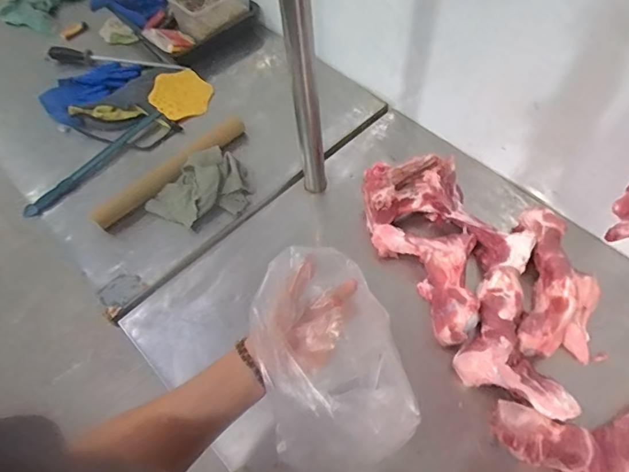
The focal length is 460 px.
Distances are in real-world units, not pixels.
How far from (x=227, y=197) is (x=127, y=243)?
0.245 metres

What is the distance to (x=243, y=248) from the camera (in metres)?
0.997

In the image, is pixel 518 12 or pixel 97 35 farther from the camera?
pixel 97 35

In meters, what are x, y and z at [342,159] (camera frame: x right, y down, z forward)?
(0.070, -0.193, 1.151)

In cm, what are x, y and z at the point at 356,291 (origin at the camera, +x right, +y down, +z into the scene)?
(4.6, 6.2, 50.5)

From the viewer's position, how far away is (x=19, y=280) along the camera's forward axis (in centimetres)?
171.1

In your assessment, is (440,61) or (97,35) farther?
(97,35)

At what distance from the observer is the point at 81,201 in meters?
1.140

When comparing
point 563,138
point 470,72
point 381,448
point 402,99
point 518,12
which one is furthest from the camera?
point 402,99

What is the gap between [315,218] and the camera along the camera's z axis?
101.4 cm

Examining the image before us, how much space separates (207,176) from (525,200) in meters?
0.705

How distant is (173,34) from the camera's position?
1346 millimetres

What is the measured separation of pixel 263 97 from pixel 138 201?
0.485 meters

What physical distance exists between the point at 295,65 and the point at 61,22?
1.179 metres

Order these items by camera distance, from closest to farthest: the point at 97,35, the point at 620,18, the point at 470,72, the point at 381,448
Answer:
the point at 381,448 → the point at 620,18 → the point at 470,72 → the point at 97,35

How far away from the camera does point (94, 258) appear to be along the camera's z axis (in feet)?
3.339

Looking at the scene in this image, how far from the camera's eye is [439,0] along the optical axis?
884 mm

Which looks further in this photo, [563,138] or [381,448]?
[563,138]

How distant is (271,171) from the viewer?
1.176 metres

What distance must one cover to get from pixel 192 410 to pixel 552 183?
2.757ft

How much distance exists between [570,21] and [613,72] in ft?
0.347

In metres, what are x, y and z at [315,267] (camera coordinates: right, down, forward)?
(0.001, 0.035, 0.510)

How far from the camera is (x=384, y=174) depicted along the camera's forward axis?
0.973 meters
